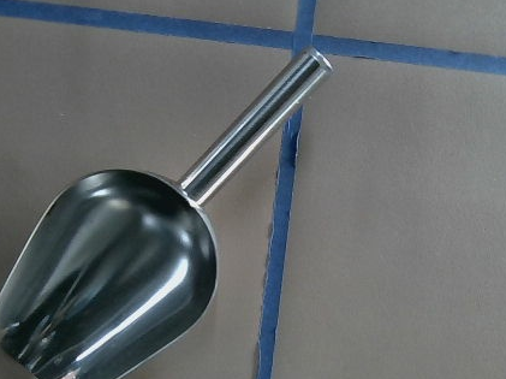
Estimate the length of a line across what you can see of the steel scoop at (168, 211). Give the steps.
True size: about 23.3 cm
Opposite edges: (28, 369), (313, 50)
Size in the image = sqrt((313 - 28)^2 + (369 - 50)^2) = 428 px
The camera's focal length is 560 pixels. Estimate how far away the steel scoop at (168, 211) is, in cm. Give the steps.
Depth = focal length * true size / size in the image = 560 * 23.3 / 428 = 30.5 cm
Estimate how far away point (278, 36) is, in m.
0.320
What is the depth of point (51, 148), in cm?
32.3
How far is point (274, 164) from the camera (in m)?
0.326
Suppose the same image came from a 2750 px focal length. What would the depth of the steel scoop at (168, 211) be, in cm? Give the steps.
Depth = focal length * true size / size in the image = 2750 * 23.3 / 428 = 149.7 cm
